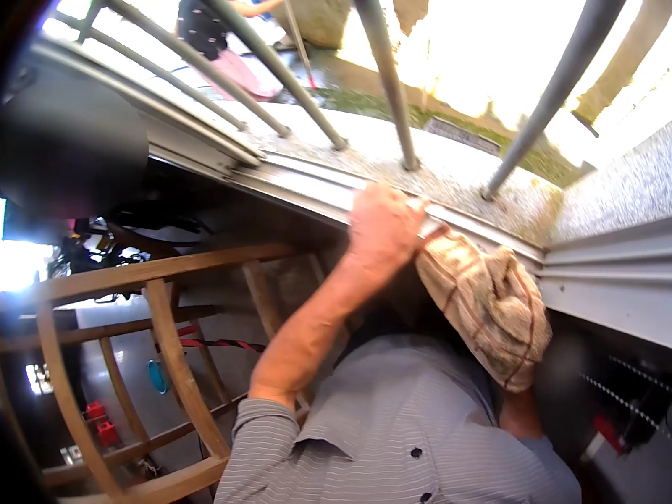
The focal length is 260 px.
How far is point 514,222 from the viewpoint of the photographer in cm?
34.7

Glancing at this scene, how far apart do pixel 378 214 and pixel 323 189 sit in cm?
13.2

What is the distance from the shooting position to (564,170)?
1.028m

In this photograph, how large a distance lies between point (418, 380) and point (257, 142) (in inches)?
21.85

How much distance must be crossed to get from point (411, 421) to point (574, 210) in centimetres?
37.0

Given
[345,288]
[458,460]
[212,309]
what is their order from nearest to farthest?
[458,460] < [345,288] < [212,309]

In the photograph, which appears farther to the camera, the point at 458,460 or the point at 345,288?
the point at 345,288

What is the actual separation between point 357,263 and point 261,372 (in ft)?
0.615

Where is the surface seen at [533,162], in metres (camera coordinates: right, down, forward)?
(1.158, -0.550, 1.151)

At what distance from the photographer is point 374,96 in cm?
146.9

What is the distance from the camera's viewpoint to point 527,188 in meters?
0.341

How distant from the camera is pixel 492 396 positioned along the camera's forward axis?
329mm

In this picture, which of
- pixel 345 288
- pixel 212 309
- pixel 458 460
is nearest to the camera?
pixel 458 460

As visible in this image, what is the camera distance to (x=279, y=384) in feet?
0.955

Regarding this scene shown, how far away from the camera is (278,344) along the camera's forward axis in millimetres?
308

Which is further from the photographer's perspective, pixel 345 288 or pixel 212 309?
pixel 212 309

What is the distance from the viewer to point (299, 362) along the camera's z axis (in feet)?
0.971

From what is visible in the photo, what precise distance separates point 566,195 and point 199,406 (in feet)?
2.644

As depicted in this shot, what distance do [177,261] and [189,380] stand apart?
26.9 cm

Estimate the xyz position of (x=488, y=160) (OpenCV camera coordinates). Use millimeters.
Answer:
(251, -155, 359)

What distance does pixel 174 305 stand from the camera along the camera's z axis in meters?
1.333

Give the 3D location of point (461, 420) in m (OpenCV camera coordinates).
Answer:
(0.136, 0.193, 0.222)
